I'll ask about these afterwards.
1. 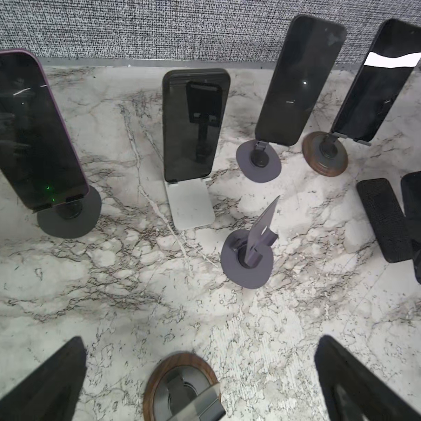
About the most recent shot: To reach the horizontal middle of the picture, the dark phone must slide left.
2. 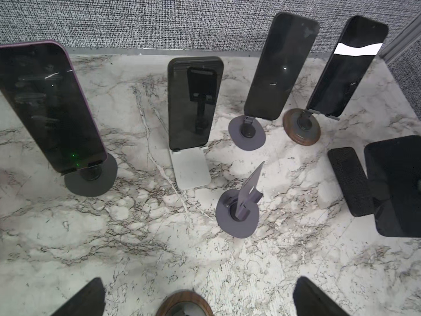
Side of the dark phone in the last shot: right.
